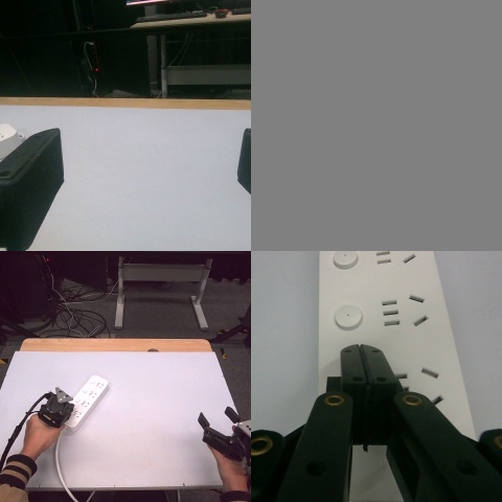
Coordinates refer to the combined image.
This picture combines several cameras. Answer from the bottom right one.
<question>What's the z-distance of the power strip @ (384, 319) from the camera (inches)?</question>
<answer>I'd estimate 5in.</answer>
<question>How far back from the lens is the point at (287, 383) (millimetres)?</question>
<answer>Close to 145mm.</answer>
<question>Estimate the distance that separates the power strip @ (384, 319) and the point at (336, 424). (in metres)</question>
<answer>Roughly 0.08m.</answer>
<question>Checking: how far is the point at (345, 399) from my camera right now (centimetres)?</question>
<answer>That's 8cm.</answer>
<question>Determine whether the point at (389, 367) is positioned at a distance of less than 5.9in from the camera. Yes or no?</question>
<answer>yes</answer>
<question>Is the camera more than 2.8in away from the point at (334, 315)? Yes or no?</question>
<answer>yes</answer>
